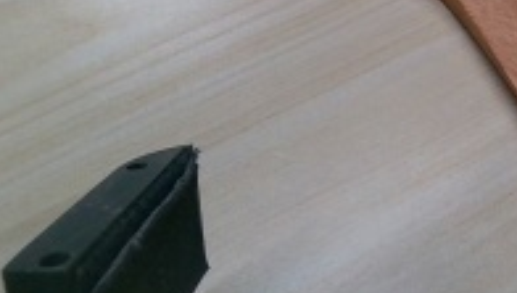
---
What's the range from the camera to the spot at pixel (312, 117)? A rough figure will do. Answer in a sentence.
The camera is 0.15 m from the spot at pixel (312, 117).
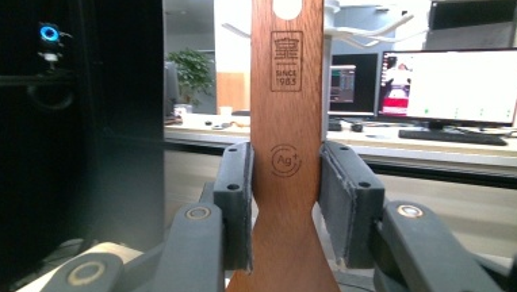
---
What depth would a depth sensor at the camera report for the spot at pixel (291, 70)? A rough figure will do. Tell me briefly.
0.10 m.
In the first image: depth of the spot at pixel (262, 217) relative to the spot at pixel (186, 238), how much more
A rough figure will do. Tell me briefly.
0.04 m.
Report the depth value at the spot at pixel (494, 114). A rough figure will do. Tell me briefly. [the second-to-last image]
0.15 m from the camera.
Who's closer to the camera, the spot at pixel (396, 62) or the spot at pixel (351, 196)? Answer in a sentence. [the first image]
That's the spot at pixel (351, 196).
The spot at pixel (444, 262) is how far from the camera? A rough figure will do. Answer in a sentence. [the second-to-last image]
Its depth is about 0.12 m.
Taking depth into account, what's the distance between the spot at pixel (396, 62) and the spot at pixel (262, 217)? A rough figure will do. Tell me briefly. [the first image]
Somewhere around 0.06 m.
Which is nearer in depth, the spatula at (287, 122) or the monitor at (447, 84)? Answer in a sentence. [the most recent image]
The spatula is nearer the lens.
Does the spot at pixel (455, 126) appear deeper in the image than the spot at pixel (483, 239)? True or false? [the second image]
true
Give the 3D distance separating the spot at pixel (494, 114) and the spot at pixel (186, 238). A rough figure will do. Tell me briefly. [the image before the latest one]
Roughly 0.09 m in a straight line.
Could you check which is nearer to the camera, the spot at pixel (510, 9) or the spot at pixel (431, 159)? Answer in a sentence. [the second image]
It's the spot at pixel (431, 159).
